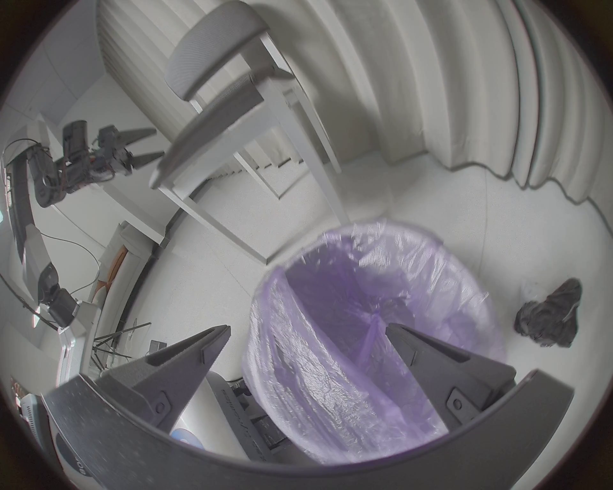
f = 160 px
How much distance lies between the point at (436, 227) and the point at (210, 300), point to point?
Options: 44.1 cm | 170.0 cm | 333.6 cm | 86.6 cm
86.6 cm
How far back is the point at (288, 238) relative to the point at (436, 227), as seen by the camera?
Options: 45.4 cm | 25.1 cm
25.1 cm
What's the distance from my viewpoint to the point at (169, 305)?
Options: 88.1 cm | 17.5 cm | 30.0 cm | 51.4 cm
88.1 cm
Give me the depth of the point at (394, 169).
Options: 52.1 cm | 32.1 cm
52.1 cm
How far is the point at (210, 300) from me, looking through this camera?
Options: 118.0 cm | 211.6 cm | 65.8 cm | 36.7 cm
65.8 cm
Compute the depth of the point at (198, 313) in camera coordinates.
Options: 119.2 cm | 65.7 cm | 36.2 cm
65.7 cm
